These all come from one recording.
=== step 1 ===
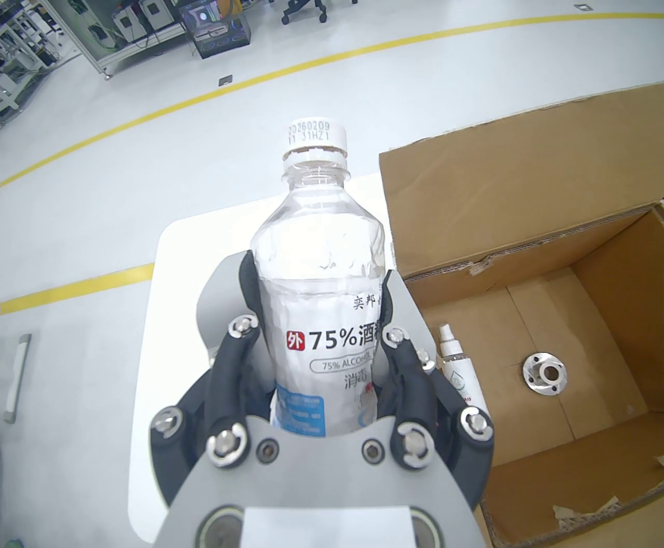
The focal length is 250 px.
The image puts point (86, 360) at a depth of 45in.
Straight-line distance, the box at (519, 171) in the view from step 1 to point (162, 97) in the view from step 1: 105in.
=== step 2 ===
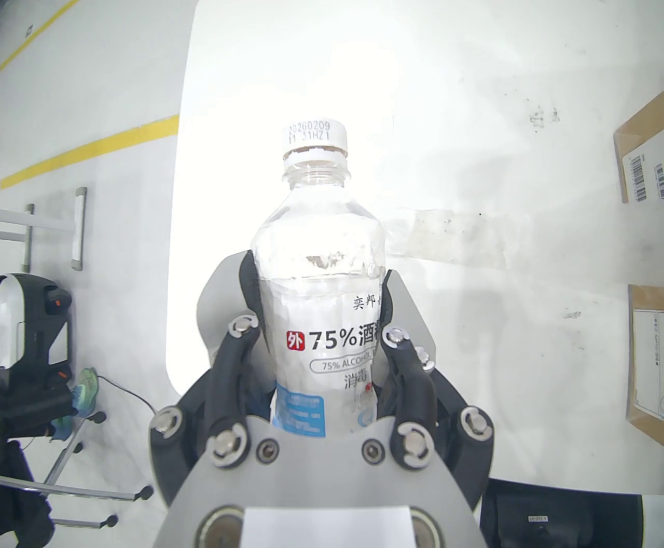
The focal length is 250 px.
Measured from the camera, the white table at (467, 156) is 8in away.
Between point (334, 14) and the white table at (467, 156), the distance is 9in.
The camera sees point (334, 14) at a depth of 10in.
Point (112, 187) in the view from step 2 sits 49in from the camera.
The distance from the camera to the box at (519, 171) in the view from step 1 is 8in.
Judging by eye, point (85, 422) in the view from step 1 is 41in from the camera.
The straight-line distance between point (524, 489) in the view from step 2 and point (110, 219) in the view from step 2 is 68in.
